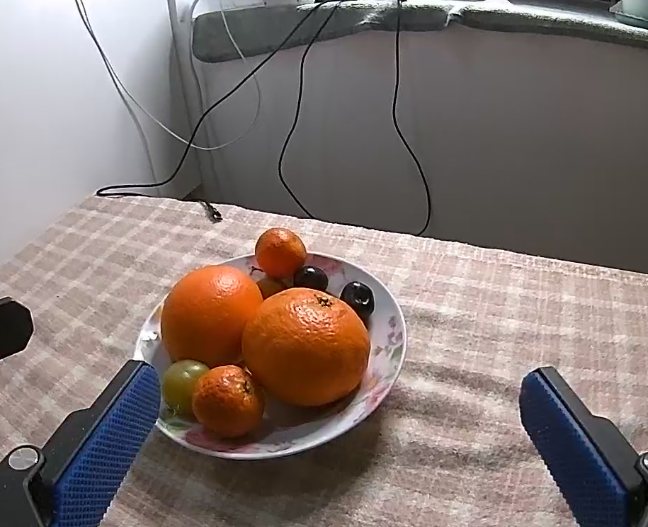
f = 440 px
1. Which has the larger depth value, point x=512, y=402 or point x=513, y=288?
point x=513, y=288
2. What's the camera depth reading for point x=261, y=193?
0.781m
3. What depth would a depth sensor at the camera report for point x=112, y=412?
0.085m
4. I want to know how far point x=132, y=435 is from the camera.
0.092m
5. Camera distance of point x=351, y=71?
0.587m
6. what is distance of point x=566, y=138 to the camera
0.524m
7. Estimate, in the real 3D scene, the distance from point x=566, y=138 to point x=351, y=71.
0.322m
